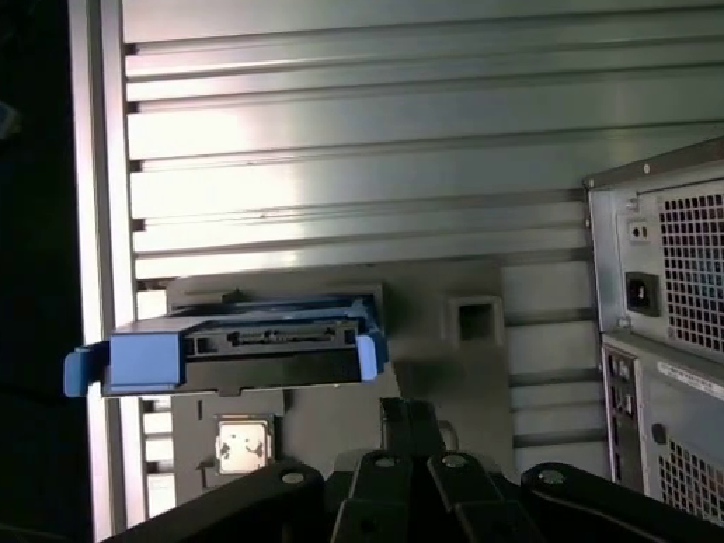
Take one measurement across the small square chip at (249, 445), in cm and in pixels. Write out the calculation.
Real size ≈ 3.6 cm
Edges: (215, 445), (274, 445)
Apparent size = 274 − 215 = 59 px
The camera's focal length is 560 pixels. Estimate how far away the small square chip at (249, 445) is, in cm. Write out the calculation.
Depth = focal length × real size ÷ apparent size = 560 × 3.6 ÷ 59 = 34.2 cm
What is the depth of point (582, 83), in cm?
37.3
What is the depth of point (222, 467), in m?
0.338
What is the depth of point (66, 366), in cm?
19.9
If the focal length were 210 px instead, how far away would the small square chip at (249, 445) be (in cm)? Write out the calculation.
Depth = focal length × real size ÷ apparent size = 210 × 3.6 ÷ 59 = 12.8 cm
